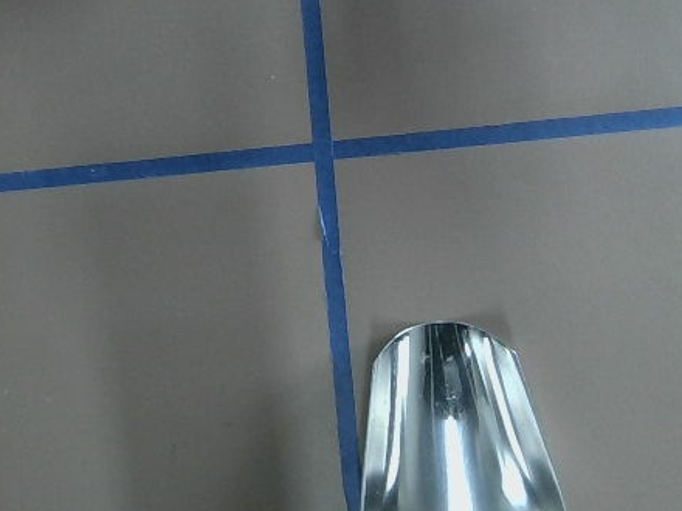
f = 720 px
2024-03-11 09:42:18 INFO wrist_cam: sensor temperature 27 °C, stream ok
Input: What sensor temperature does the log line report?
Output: 27 °C
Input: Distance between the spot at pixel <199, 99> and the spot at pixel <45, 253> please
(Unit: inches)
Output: 4.6 inches.
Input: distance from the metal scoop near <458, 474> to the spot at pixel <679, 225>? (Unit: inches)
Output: 6.6 inches.
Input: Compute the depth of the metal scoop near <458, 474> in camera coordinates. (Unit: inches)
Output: 14.0 inches.
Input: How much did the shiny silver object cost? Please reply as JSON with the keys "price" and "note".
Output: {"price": null, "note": "The photo doesn't show what it cost, so I can't tell."}
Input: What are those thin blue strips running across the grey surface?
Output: Strips of tape
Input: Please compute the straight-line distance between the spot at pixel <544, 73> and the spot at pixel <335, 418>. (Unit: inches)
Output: 8.2 inches.
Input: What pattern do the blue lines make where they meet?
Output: A cross
